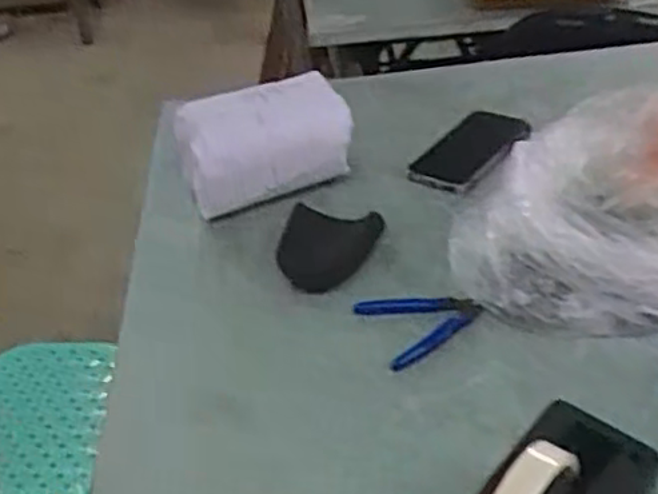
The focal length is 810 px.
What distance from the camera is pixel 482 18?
5.794ft

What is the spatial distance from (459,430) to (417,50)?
131.1 centimetres

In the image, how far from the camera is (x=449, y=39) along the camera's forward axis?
1.763 m

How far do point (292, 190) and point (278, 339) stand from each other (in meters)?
0.250

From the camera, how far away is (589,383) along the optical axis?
0.668 m

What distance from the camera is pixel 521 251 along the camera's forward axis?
717 mm

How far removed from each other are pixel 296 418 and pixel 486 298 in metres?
0.217

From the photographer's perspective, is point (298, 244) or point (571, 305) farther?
point (298, 244)

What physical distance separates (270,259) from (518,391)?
31.1 centimetres

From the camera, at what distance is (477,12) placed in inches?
70.42

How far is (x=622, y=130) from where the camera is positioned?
0.836 meters

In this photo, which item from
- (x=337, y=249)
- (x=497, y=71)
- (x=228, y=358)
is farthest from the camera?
(x=497, y=71)

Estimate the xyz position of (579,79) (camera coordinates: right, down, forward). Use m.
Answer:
(0.372, -0.248, 1.201)

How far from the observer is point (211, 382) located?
733 millimetres

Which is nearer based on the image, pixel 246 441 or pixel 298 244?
pixel 246 441

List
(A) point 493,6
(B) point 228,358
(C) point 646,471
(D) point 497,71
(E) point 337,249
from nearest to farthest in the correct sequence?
(C) point 646,471
(B) point 228,358
(E) point 337,249
(D) point 497,71
(A) point 493,6

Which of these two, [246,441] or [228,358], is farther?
[228,358]

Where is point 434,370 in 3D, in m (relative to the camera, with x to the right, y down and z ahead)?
(0.091, 0.107, 0.702)

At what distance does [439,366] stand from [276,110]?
387mm

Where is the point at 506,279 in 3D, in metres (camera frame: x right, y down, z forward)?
(0.160, 0.030, 0.732)

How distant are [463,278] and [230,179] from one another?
285 mm

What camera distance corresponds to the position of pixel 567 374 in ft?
2.223

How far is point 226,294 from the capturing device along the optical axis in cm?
85.6
